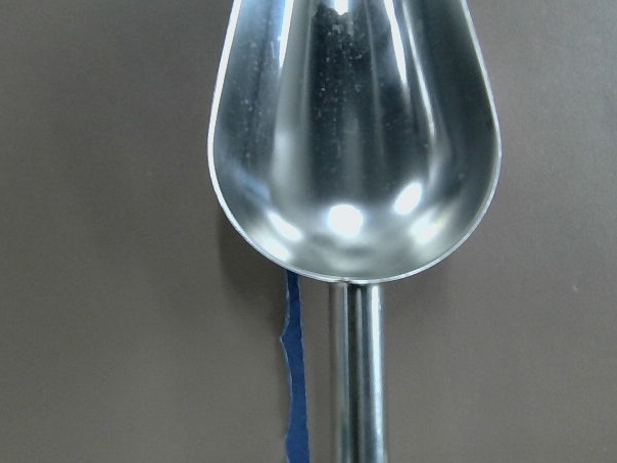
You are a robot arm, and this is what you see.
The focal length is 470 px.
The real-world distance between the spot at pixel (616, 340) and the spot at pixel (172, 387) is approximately 0.19 metres.
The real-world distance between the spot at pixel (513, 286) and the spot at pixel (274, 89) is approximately 0.13 metres.
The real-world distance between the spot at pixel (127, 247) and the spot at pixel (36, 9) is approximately 0.11 metres.
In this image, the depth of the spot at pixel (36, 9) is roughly 0.20 metres.
